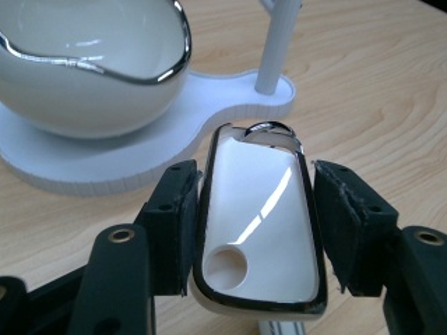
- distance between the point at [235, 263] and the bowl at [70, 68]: 134 mm.
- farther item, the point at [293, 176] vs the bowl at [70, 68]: The bowl at [70, 68].
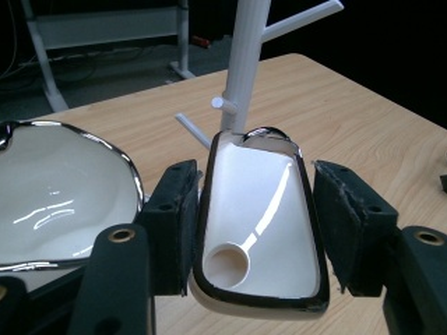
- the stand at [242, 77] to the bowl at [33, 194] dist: 196 mm.
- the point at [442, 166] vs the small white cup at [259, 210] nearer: The small white cup at [259, 210].
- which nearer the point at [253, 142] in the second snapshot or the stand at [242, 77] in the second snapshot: The point at [253, 142] in the second snapshot.
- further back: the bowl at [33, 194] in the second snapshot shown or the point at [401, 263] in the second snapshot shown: The bowl at [33, 194] in the second snapshot shown.
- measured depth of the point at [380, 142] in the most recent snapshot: 455 mm.
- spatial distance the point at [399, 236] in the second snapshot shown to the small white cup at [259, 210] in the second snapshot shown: 41 mm.
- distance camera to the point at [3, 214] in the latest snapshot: 239 mm.
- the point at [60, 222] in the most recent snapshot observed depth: 265 mm.
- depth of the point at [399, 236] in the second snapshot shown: 68 mm.
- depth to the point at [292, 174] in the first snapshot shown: 116 mm.
